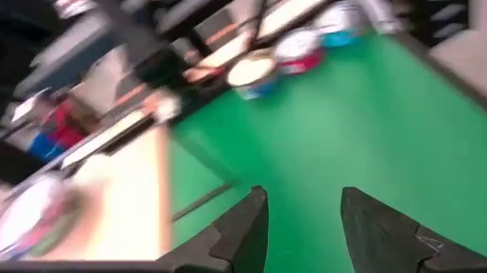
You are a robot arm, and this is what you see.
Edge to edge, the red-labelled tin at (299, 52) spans 8 centimetres.
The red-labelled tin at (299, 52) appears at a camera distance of 49 centimetres.
